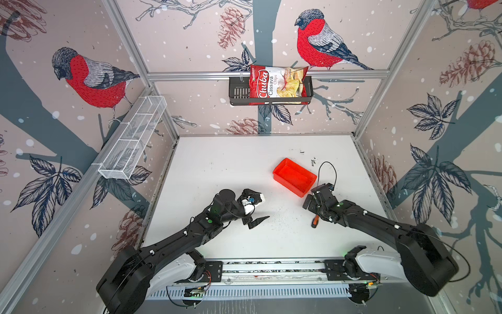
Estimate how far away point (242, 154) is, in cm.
113.2
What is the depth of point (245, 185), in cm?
99.4
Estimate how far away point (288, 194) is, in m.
0.968
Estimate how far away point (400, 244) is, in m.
0.431
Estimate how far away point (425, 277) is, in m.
0.407
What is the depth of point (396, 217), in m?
0.935
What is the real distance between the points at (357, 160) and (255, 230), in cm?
71.6
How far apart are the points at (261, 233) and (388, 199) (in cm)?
69.1
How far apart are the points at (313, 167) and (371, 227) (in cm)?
56.5
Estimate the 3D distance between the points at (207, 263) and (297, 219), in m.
0.422
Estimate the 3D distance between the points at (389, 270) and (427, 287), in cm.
11.6
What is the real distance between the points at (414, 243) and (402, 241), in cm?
2.1
